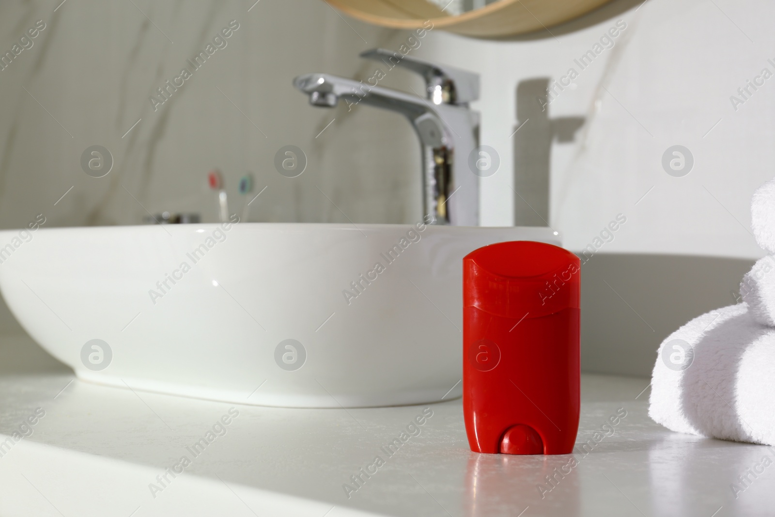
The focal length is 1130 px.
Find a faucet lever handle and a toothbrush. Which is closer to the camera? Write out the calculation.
Faucet lever handle: pixel (433, 77), depth ≈ 93.2 cm
Toothbrush: pixel (222, 193), depth ≈ 114.1 cm
Depths: 93.2 < 114.1
Closer to the camera: faucet lever handle
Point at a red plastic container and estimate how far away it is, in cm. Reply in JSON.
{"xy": [521, 348], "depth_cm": 64.6}
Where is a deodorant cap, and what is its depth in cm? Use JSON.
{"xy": [521, 279], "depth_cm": 64.5}
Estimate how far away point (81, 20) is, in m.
1.234
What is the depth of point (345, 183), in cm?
106.5
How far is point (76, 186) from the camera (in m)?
1.237
